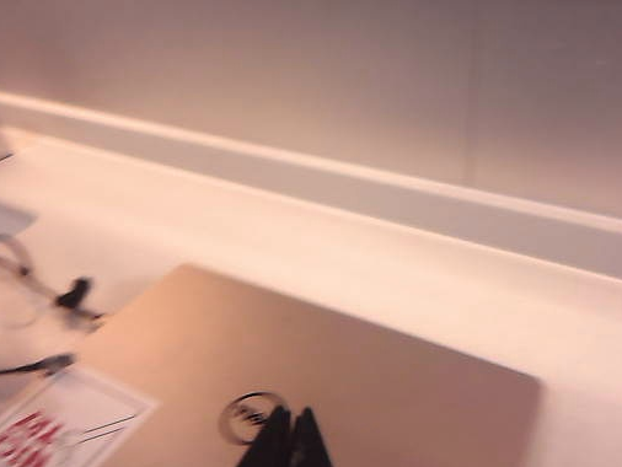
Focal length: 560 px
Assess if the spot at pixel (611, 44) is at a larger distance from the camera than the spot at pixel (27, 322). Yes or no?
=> No
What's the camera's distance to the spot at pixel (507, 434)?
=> 34.5cm
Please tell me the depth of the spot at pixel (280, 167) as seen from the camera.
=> 62.9cm
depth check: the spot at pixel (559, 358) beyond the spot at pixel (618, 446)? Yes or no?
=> Yes
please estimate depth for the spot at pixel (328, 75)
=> 54.7cm
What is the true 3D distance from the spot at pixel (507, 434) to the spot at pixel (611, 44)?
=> 29.0cm
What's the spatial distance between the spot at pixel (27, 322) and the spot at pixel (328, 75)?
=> 35.2cm
